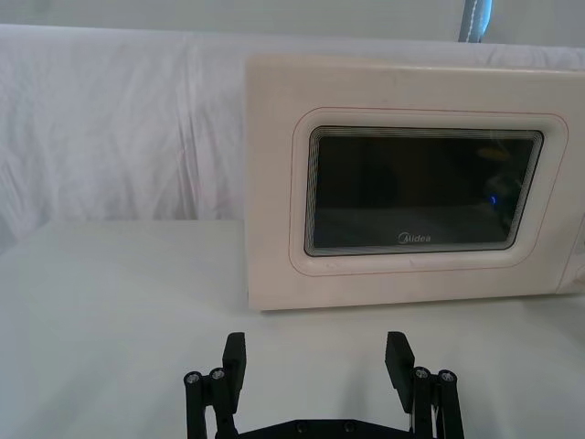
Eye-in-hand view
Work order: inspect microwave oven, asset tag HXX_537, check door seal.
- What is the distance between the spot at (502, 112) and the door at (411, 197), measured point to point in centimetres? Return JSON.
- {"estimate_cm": 10.7}
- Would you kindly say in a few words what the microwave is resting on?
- A white tabletop
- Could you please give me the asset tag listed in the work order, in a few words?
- HXX_537
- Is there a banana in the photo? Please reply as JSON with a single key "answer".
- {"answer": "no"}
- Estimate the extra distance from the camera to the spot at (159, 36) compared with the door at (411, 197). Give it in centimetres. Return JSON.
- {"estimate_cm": 23.9}
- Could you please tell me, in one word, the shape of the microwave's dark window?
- Rectangular
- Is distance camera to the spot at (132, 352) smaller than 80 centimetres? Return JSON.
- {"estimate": true}
